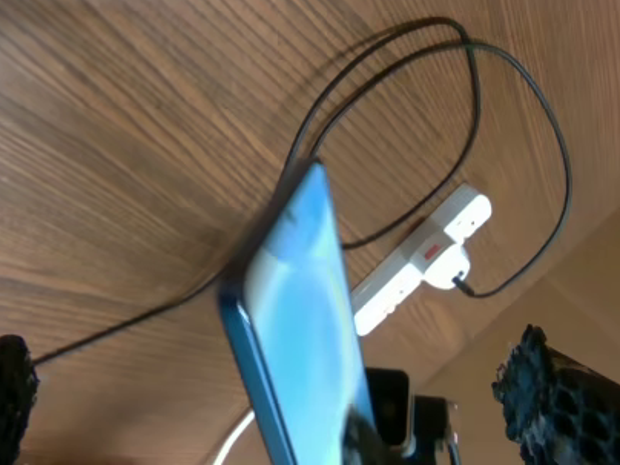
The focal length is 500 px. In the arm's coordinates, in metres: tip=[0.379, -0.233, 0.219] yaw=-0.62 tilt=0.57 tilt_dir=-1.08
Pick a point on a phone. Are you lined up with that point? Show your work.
Phone: pixel (286, 309)
Where the gripper would land: (229, 291)
Gap right in the image ≈ 0.017 m
Gap up in the image ≈ -0.022 m
Image right, in the arm's axes = (cos(yaw), sin(yaw)) = (cos(-0.62), sin(-0.62)) = (0.814, -0.581)
Image up, in the arm's axes = (-sin(yaw), cos(yaw)) = (0.581, 0.814)
Move = gap right × image right + gap up × image up = 0.017 × (0.814, -0.581) + (-0.022) × (0.581, 0.814) = (0.001, -0.028) m
New position = tip + move = (0.379, -0.233) + (0.001, -0.028) = (0.380, -0.261) m
Distance to move = √(0.001² + (-0.028)²) = 0.028 m
Lined up (within 0.02 m)? 0.028 ≥ 0.02, so no
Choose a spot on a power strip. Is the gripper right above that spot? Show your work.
Power strip: pixel (428, 258)
Where the gripper would land: (229, 291)
Gap right in the image ≈ 0.277 m
Gap up in the image ≈ -0.289 m (measured in the arm's xy plane; from this camera angle, the point appears above the landing spot)
Image right, in the arm's axes = (cos(yaw), sin(yaw)) = (cos(-0.62), sin(-0.62)) = (0.814, -0.581)
Image up, in the arm's axes = (-sin(yaw), cos(yaw)) = (0.581, 0.814)
Move = gap right × image right + gap up × image up = 0.277 × (0.814, -0.581) + (-0.289) × (0.581, 0.814) = (0.058, -0.396) m
New position = tip + move = (0.379, -0.233) + (0.058, -0.396) = (0.437, -0.629) m
Distance to move = √(0.058² + (-0.396)²) = 0.400 m
Lined up (within 0.02 m)? 0.400 ≥ 0.02, so no
